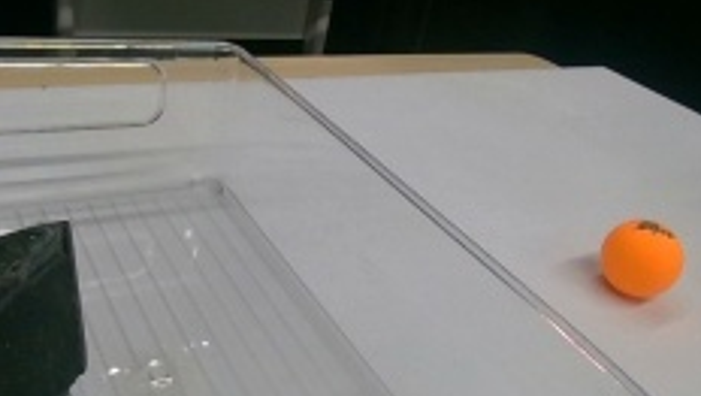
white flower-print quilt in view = NO
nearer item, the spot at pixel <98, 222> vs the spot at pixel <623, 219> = the spot at pixel <98, 222>
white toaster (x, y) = no white toaster in view
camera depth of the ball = 328mm
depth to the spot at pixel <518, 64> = 758mm
